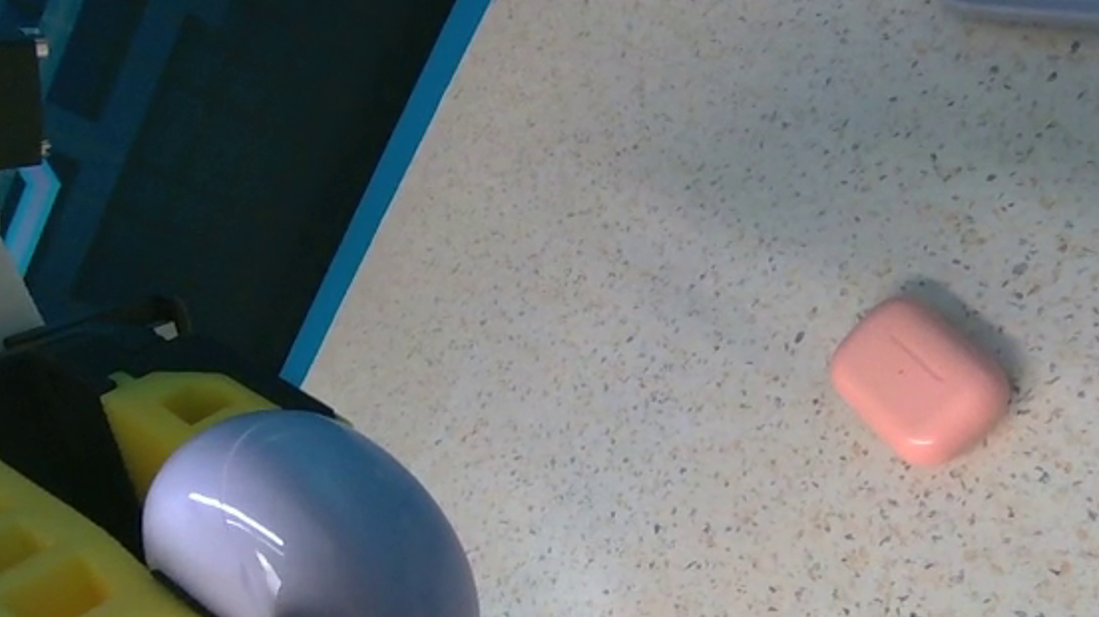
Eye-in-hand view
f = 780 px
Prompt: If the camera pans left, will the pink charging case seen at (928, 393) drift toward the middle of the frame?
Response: No

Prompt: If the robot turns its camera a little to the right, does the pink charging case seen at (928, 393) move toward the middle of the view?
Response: Yes

